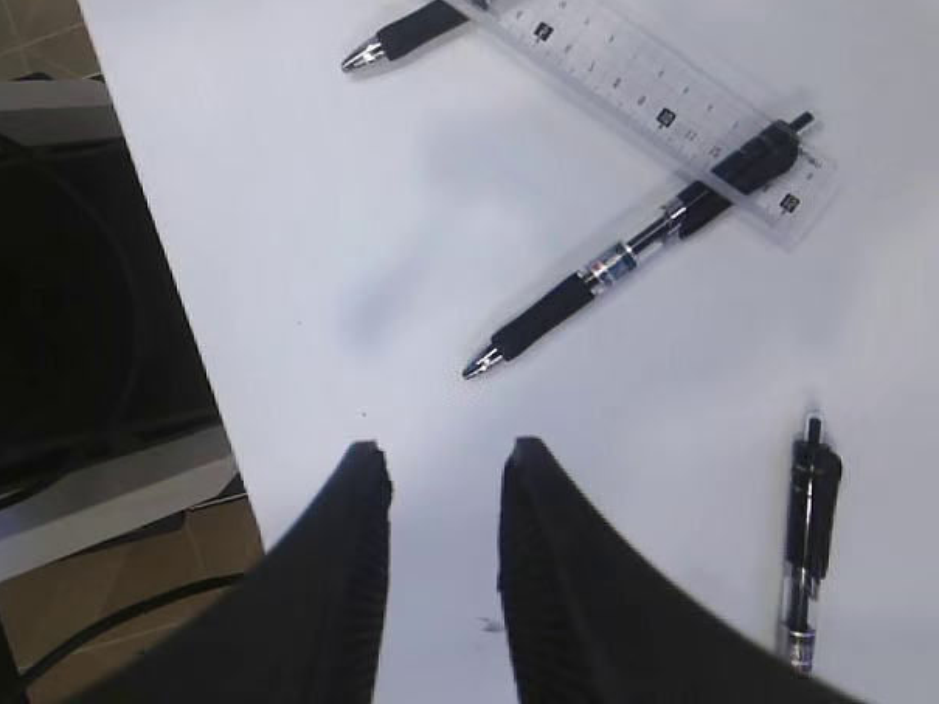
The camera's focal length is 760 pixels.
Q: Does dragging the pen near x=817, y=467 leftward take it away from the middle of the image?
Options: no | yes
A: no
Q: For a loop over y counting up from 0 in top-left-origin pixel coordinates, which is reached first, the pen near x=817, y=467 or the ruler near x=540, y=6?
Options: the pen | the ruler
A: the ruler
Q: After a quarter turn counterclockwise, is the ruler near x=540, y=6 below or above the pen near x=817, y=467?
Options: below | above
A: below
